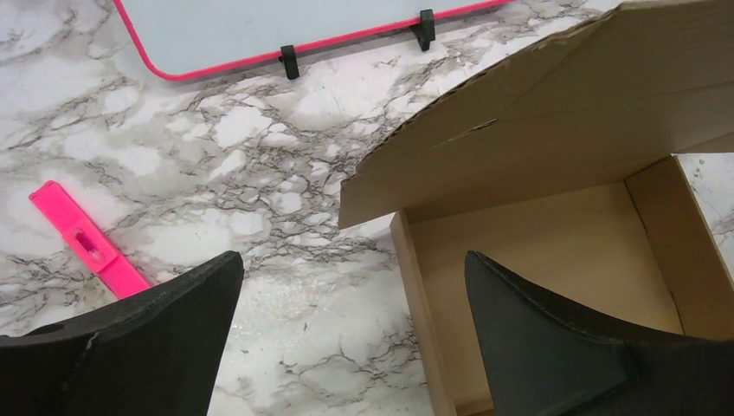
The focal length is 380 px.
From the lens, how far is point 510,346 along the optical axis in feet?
0.339

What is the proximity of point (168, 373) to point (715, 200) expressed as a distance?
1.700 ft

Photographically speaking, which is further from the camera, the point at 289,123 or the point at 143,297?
the point at 289,123

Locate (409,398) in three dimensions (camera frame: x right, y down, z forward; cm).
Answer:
(3.4, 16.1, 32.4)

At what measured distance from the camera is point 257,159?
1.224 feet

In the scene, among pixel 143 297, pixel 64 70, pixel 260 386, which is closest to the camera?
pixel 143 297

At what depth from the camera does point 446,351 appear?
335 mm

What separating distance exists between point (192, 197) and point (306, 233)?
0.116 meters

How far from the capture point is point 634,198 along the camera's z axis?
380 mm

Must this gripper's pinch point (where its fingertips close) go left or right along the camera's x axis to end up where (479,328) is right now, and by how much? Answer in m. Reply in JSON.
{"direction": "right", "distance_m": 0.045}

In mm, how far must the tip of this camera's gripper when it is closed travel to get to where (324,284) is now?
205

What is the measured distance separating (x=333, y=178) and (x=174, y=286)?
276 millimetres

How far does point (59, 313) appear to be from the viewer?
32.3 cm

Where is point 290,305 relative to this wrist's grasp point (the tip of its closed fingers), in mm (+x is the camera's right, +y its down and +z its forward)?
(-65, 65, 189)

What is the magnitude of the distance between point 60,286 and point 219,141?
19.0cm

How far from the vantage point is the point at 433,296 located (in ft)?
1.140

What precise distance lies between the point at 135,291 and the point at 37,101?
0.752 ft

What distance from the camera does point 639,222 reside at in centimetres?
37.9

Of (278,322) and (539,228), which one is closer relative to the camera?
(278,322)

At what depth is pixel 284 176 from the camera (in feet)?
1.214

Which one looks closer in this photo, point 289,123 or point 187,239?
point 187,239

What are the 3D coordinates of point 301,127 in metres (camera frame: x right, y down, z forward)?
(-0.071, -0.087, 0.386)

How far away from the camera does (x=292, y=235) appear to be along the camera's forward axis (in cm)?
35.5

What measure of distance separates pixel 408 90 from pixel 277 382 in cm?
31.5

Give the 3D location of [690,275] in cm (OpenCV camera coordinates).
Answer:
(29.2, 5.7, 33.8)

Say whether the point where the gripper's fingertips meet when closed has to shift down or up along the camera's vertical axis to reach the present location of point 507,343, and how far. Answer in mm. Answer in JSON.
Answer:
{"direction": "down", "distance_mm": 18}

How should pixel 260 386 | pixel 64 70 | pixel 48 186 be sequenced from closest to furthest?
1. pixel 260 386
2. pixel 48 186
3. pixel 64 70
